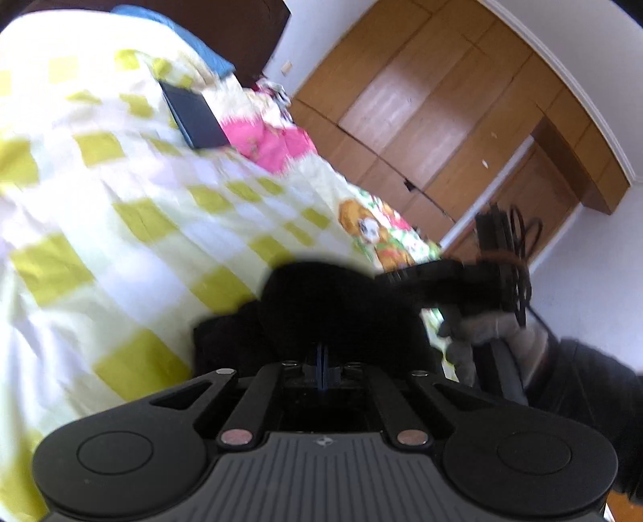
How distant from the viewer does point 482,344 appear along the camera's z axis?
0.227 m

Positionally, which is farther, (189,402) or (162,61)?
(162,61)

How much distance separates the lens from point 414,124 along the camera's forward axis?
2019 mm

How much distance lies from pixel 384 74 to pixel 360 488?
251.6 centimetres

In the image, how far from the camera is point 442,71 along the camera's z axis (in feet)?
5.938

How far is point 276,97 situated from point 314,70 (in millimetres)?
918

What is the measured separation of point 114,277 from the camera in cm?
18.7

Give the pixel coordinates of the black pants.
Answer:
(321, 305)

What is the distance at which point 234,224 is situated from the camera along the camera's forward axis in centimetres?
34.6

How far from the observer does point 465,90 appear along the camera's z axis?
182.9 cm

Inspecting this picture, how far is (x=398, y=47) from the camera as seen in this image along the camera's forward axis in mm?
1799

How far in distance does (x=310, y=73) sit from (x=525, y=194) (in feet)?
7.731

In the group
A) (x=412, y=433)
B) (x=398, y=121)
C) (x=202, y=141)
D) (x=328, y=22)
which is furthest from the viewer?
(x=398, y=121)

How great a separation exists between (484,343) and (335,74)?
2.417 metres

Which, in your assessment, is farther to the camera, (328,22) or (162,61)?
(328,22)

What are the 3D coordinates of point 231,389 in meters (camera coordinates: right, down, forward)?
(-0.030, 0.035, 0.087)

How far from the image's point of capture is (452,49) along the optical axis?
1714 mm

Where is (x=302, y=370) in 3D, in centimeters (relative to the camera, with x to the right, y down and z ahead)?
(-0.9, 3.4, 10.8)
